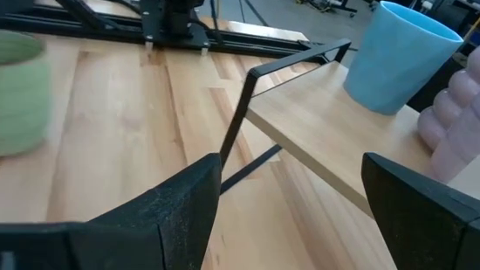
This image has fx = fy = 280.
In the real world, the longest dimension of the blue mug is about 4.7 inches.
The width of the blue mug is 3.0 inches.
